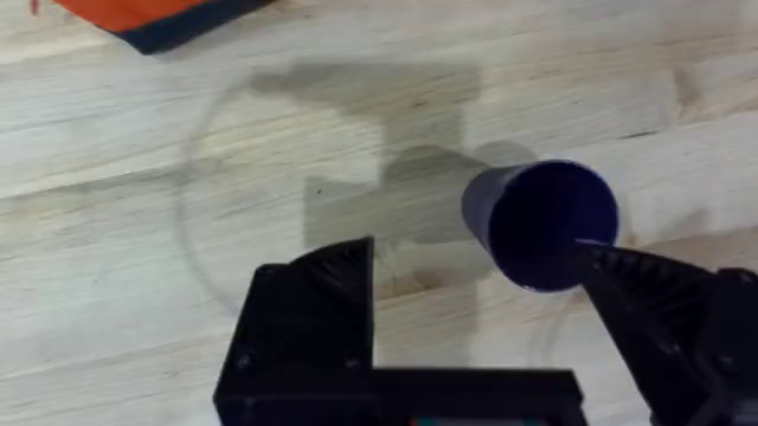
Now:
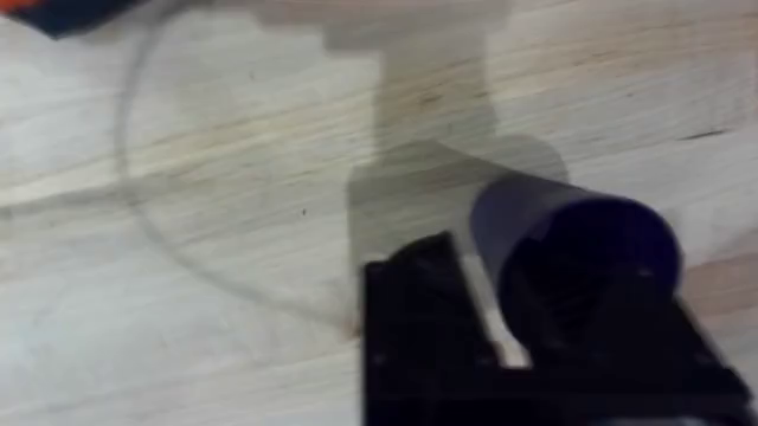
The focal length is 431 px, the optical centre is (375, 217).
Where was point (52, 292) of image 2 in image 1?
[113, 255]
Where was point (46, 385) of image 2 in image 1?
[97, 338]
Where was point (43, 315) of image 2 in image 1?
[103, 274]
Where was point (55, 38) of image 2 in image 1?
[145, 53]
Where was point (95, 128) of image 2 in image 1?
[163, 122]
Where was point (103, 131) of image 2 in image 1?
[169, 125]
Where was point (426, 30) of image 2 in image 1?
[416, 52]
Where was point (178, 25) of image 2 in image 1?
[232, 47]
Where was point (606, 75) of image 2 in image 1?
[556, 87]
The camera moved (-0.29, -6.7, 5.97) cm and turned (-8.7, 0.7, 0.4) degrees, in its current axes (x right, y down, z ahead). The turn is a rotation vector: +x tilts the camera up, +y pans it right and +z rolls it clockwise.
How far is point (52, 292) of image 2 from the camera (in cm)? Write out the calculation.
Match in image 1: (113, 255)
Lens distortion: small
Corrected for the turn = (113, 255) rotated by (8.7, -0.7, -0.4) degrees = (106, 191)
Parallax in y = 191 - 292 = -101 px
Pixels from centre = 191 - 217 = -26 px
Depth = (focal length · move down - pixels from centre · move ahead) / parallax = (431 · (-6.7) - (-26) · 5.97) / (-101) = (-2887.7 - (-155.22)) / (-101) = -2732.48 / (-101) = 27.1 cm
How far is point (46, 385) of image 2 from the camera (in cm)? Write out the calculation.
Match in image 1: (97, 338)
Lens distortion: small
Corrected for the turn = (97, 338) rotated by (8.7, -0.7, -0.4) degrees = (99, 272)
Parallax in y = 272 - 385 = -113 px
Pixels from centre = 272 - 217 = 55 px
Depth = (focal length · move down - pixels from centre · move ahead) / parallax = (431 · (-6.7) - 55 · 5.97) / (-113) = (-2887.7 - 328.35) / (-113) = -3216.05 / (-113) = 28.5 cm
